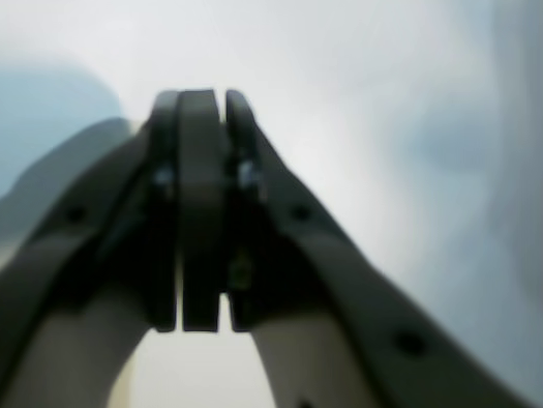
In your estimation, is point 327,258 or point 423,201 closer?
point 327,258

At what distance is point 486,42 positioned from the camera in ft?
0.539

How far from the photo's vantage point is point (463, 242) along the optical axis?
175 mm

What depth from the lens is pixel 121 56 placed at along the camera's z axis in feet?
0.379

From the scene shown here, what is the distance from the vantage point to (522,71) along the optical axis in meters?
0.173

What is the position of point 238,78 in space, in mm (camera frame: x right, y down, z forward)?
(-8, -29, 130)

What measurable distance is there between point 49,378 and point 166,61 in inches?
2.94

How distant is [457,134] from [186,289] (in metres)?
0.101

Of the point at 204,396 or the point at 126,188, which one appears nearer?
the point at 126,188

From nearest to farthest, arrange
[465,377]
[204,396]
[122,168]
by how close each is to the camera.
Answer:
[465,377]
[122,168]
[204,396]

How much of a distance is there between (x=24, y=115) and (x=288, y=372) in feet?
0.232

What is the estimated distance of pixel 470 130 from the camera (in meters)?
0.168

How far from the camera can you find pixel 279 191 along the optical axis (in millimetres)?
91

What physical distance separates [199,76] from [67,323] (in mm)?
70

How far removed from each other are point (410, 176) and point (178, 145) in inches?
3.25

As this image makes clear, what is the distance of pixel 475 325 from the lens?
0.183 metres

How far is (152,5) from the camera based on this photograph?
0.117 meters

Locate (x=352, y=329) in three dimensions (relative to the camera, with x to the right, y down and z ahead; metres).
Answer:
(0.009, 0.014, 0.068)

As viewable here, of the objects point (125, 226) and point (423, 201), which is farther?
point (423, 201)

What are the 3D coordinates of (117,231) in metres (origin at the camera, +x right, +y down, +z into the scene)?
(-0.023, 0.004, 0.082)

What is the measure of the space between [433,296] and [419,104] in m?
0.056

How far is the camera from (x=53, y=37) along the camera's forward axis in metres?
0.108

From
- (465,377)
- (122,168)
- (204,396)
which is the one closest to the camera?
(465,377)
